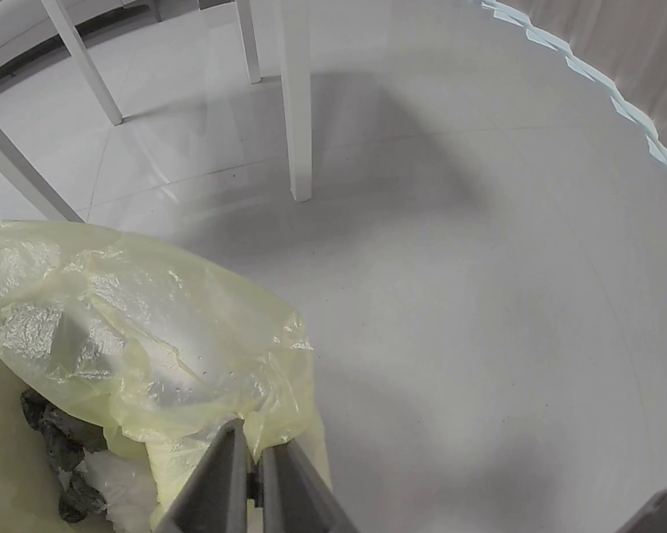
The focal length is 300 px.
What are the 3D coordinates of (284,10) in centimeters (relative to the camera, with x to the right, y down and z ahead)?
(-2.8, -21.9, 20.6)

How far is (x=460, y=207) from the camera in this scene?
0.447m

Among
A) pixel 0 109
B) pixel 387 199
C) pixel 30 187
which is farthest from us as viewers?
pixel 0 109

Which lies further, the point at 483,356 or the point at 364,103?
the point at 364,103

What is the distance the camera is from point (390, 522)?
25.5 cm

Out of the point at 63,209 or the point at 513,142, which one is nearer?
the point at 63,209

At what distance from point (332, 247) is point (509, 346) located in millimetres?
256

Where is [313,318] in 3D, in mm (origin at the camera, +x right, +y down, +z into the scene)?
(-23, 61, 350)

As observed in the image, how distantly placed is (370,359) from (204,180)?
362 mm

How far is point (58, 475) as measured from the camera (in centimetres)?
15.2

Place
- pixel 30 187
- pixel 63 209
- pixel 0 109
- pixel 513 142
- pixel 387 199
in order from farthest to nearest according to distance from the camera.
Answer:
1. pixel 0 109
2. pixel 513 142
3. pixel 387 199
4. pixel 63 209
5. pixel 30 187

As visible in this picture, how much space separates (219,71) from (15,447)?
804mm

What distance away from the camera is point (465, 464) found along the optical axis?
28.8 cm

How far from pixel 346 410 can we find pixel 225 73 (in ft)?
2.409

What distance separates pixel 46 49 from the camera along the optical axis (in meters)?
0.762

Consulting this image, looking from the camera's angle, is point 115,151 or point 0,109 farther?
point 0,109

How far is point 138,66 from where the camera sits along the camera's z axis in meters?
0.654

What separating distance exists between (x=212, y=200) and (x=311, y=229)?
160 millimetres

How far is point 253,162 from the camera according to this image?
0.463 meters

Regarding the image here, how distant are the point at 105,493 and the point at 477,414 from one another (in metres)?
0.383

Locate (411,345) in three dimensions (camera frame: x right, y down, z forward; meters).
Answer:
(0.092, 0.089, 0.346)

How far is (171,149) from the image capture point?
47.4 centimetres

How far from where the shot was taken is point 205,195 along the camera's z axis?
1.394 ft
